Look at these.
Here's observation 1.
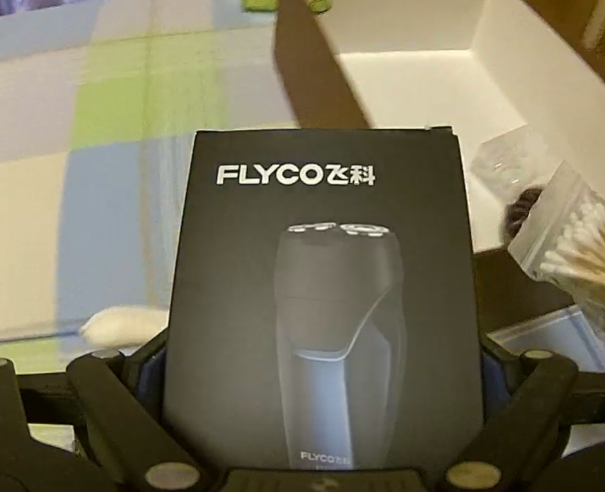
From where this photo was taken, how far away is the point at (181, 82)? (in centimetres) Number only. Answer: 48.3
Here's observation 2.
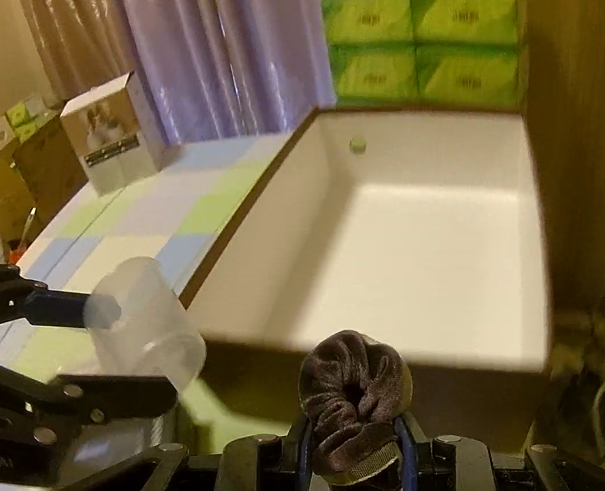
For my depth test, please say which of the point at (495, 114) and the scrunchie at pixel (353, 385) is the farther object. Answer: point at (495, 114)
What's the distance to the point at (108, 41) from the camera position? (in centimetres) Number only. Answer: 153.1
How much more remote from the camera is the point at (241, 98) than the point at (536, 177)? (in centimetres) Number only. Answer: 127.1
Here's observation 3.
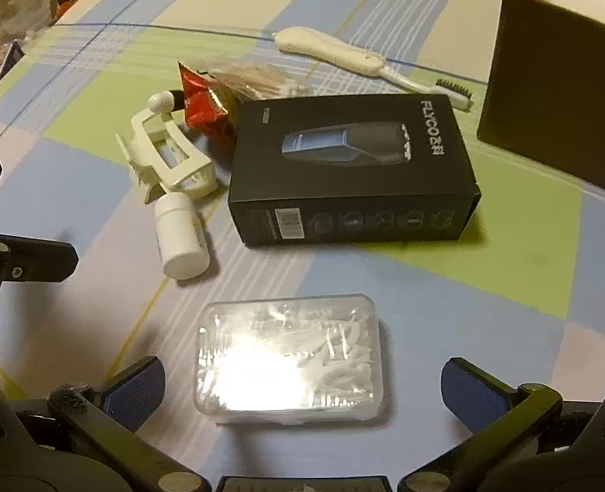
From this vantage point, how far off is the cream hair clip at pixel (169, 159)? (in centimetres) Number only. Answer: 26.6
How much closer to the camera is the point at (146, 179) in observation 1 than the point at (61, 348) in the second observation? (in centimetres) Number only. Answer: 7.1
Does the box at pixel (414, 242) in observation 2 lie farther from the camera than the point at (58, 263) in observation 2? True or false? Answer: false
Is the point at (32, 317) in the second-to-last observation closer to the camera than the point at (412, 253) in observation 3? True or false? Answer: true
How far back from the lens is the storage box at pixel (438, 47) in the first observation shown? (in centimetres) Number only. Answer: 55.4
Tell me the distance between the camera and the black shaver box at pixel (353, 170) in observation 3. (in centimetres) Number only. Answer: 21.3
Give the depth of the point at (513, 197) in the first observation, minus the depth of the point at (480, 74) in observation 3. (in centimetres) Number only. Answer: 10.5
